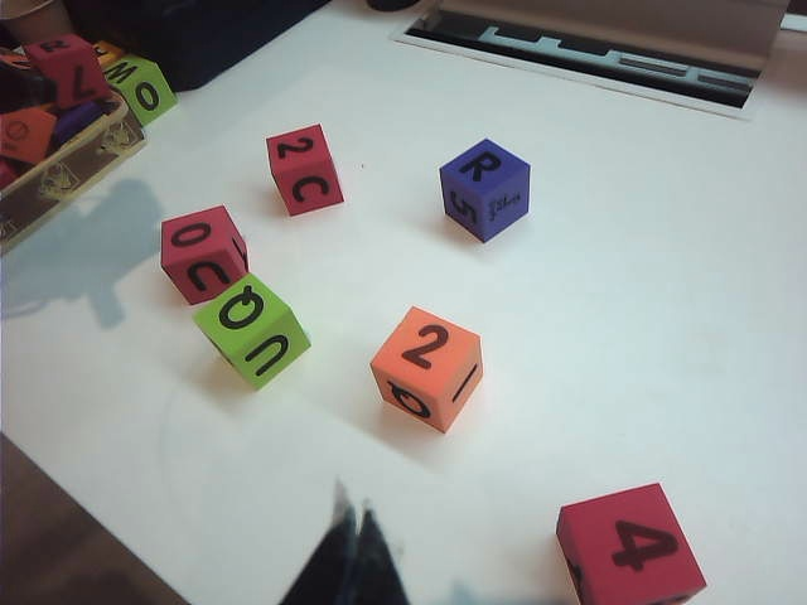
Q1. Give your best guess for how wide the lime-green block seen at (247, 322) is. No need to be exact.
A1. 0.07 metres.

Q2. Can the hand, opened 0.03 metres, get around the red cube seen at (300, 163)?
A2. No.

Q3. Let's figure out how wide the orange block seen at (426, 366) is. No need to be exact.
A3. 0.07 metres.

Q4. Camera distance of the orange block seen at (426, 366)? No need to be exact.
A4. 0.35 metres.

